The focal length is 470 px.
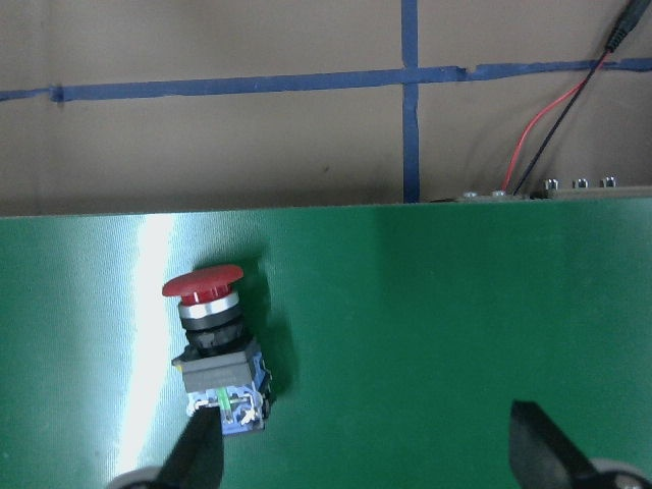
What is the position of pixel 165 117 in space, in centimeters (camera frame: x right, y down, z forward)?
(-10.9, -8.5, 31.6)

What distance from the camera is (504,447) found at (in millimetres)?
243

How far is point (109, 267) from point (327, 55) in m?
0.186

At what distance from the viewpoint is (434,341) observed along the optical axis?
0.799 feet

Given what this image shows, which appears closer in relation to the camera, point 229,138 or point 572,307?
point 572,307

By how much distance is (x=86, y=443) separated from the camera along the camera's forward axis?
257 millimetres

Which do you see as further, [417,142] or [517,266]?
[417,142]

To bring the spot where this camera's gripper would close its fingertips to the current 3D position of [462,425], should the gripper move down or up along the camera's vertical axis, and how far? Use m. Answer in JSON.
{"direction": "down", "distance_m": 0.036}

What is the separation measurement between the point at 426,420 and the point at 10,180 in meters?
0.312

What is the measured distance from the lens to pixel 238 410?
230mm

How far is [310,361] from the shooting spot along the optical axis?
24.8cm

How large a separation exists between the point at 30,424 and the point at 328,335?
0.172 metres

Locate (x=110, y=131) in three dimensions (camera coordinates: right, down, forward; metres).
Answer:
(-0.147, -0.076, 0.319)

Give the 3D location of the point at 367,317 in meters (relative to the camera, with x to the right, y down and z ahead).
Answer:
(0.020, 0.038, 0.245)

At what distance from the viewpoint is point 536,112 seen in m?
0.302

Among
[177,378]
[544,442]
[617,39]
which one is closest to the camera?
[544,442]

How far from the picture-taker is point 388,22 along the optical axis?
0.998 feet

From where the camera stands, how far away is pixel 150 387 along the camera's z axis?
25.4 cm

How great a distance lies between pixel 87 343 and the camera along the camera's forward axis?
0.255 meters

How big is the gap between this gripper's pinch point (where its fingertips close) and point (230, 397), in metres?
0.092

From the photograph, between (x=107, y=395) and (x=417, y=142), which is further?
(x=417, y=142)

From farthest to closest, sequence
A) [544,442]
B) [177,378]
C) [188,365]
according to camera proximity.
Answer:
[177,378] → [188,365] → [544,442]

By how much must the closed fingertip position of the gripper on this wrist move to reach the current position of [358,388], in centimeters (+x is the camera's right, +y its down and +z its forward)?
(0.4, 1.7, 8.7)

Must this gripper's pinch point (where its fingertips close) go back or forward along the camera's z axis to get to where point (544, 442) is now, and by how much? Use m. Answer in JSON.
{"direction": "back", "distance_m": 0.039}

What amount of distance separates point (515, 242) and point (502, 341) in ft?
0.167

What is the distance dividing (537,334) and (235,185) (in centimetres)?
20.3

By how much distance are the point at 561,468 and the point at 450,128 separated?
0.233 meters
